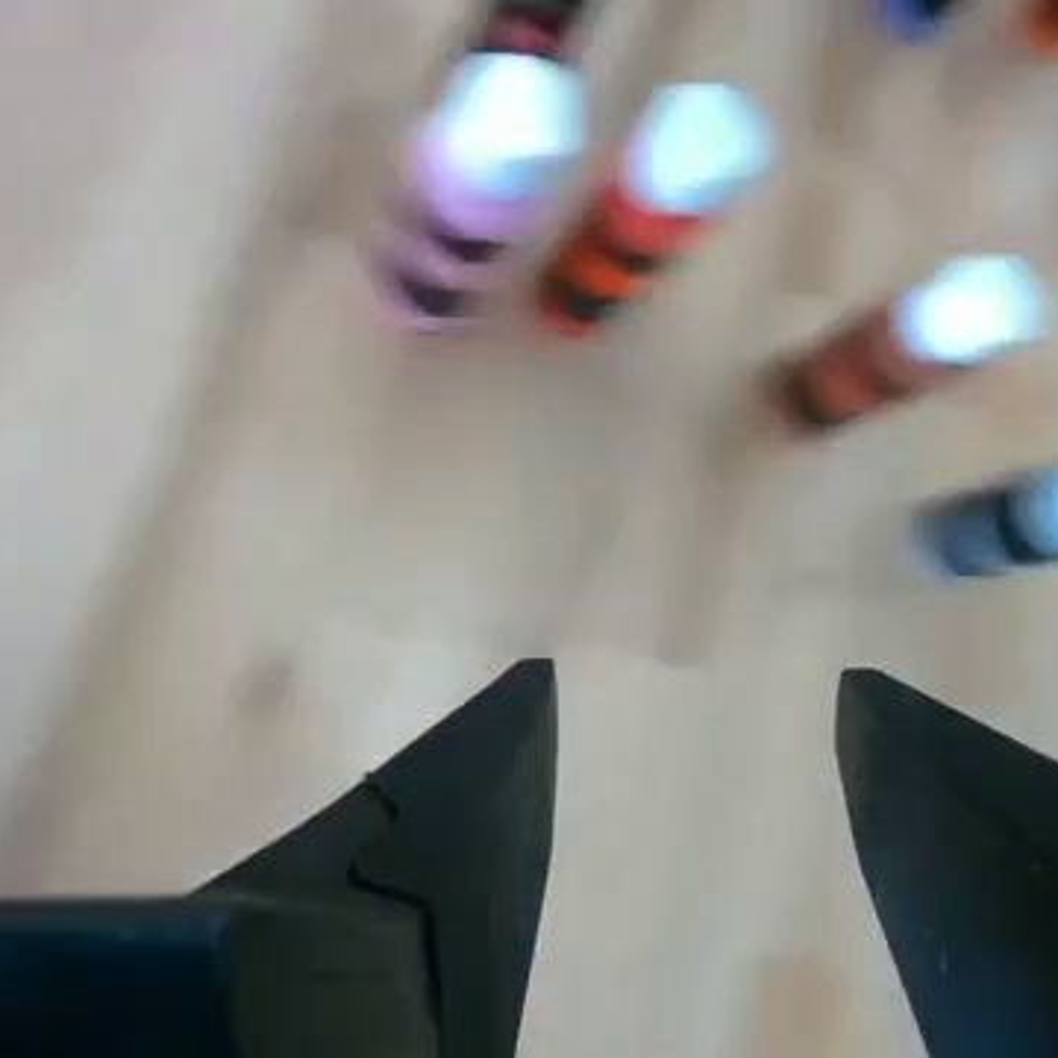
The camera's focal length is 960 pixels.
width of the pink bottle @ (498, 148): 3.5 centimeters
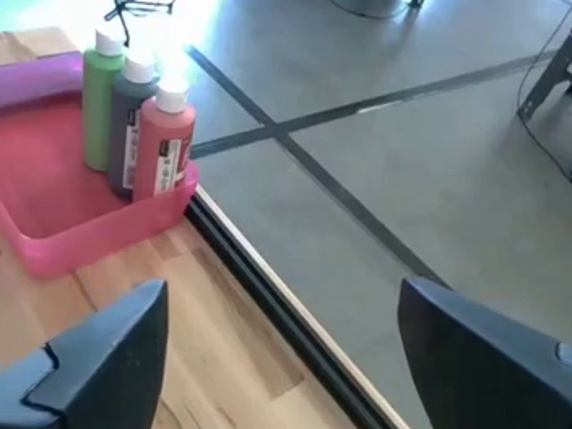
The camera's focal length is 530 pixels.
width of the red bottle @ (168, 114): 4.5 centimeters
